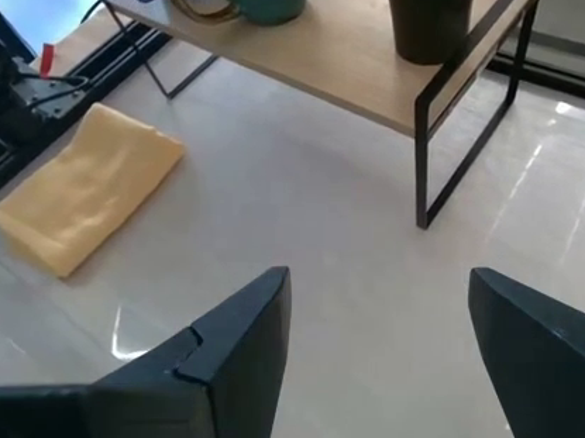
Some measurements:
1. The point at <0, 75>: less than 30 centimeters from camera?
no
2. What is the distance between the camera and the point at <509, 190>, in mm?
roughly 447 millimeters
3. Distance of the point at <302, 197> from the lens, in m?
roughly 0.507 meters
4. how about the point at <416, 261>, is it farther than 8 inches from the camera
yes
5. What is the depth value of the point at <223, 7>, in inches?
roughly 17.5 inches
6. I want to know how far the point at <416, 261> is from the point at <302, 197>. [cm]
roughly 14.5 centimeters
